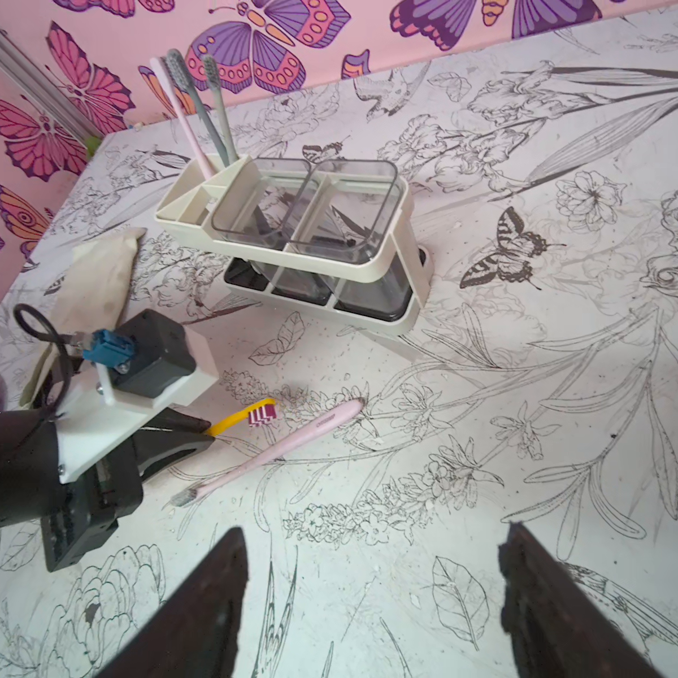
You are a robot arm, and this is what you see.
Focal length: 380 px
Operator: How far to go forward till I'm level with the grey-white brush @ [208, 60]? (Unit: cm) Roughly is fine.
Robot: 29 centimeters
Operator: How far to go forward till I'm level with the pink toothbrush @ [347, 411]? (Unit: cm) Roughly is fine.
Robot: 19 centimeters
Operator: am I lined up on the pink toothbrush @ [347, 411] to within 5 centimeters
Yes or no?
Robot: No
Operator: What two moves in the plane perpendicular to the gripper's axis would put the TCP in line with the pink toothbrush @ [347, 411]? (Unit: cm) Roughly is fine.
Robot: 2 centimeters left, then 11 centimeters down
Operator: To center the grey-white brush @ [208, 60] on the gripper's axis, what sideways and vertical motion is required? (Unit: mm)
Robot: 130 millimeters left, then 132 millimeters up
